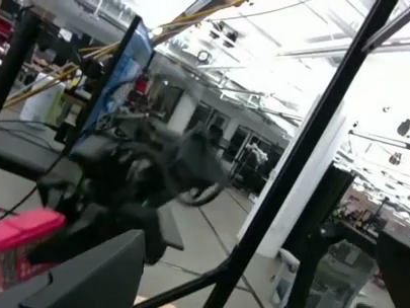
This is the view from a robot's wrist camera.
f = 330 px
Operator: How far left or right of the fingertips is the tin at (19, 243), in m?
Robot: 0.202 metres to the left.
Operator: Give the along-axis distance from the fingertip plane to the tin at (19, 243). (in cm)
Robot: Around 15.8 centimetres.
